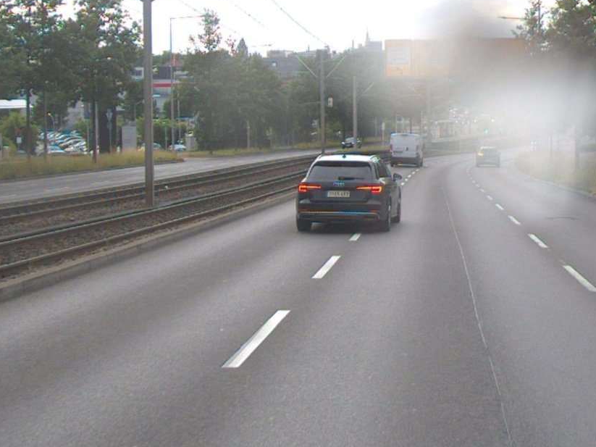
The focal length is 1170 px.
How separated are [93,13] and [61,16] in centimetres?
279

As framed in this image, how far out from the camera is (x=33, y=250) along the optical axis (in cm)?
2037

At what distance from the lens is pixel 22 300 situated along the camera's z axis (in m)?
12.4

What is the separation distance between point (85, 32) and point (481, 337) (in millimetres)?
69771

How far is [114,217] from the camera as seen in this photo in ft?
93.8

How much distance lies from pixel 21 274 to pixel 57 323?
5.11 metres

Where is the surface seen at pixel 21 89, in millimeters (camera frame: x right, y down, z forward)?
(-14864, -7009, 65886)

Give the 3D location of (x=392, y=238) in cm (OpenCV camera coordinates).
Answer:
(164, 26, 2032)

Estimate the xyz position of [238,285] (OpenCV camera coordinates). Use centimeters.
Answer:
(-66, 66, 1365)

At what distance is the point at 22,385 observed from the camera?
26.3ft

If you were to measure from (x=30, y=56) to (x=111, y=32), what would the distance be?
555 inches

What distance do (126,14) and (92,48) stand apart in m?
13.5

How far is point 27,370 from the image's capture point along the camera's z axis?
8.58 m

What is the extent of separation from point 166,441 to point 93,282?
784 cm

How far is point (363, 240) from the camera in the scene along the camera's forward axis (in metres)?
20.1

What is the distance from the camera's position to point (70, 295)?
42.3 feet

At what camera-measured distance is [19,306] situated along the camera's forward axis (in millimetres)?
11841

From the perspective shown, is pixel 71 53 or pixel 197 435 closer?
pixel 197 435

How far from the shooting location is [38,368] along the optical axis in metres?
8.58
